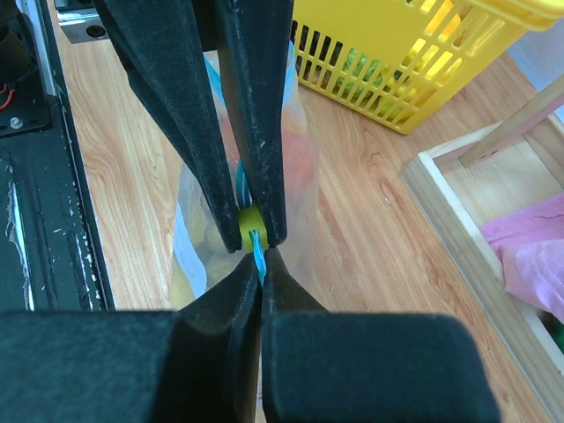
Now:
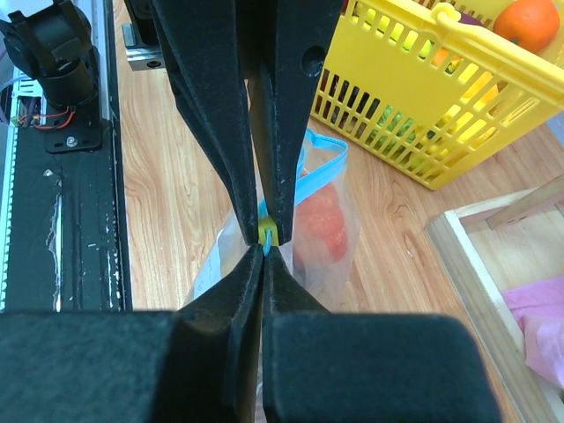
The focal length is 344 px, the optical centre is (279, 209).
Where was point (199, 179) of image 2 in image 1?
[163, 148]
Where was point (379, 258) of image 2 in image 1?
[357, 208]
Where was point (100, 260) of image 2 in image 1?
[69, 245]
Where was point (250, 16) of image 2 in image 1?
moved
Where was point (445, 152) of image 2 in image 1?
[413, 93]
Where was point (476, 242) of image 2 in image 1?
[451, 181]
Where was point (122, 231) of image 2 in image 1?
[88, 212]
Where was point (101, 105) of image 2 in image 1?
[44, 80]
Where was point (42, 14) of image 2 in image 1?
out of view
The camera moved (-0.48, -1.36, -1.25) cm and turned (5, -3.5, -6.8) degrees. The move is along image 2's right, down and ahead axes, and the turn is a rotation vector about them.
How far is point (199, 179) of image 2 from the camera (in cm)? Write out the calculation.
Same point in image 1: (163, 148)
Lens distortion: small
Without the rotation = (163, 148) rotated by (-5, 3.5, 6.8) degrees = (193, 168)
Parallax in y = 168 - 179 = -11 px
Pixels from centre = 168 - 209 = -41 px
Depth = (focal length * move down - pixels from centre * move ahead) / parallax = (344 * (-1.36) - (-41) * (-1.25)) / (-11) = (-467.84 - 51.25) / (-11) = -519.09 / (-11) = 47.2 cm
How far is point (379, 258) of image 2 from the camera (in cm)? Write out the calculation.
Same point in image 1: (357, 208)
Lens distortion: small
Without the rotation = (357, 208) rotated by (-5, 3.5, 6.8) degrees = (378, 249)
Parallax in y = 249 - 258 = -9 px, too small to triangulate
Depth by eye ≈ 44.8 cm
